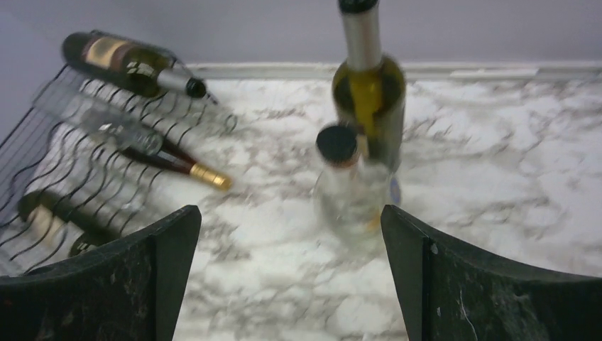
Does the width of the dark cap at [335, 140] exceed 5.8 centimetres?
no

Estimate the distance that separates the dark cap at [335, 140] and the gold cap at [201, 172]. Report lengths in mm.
It's about 329 millimetres.

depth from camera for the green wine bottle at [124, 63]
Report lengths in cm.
The camera is 43.1 centimetres from the green wine bottle at [124, 63].

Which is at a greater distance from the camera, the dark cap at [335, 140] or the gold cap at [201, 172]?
The gold cap is farther.

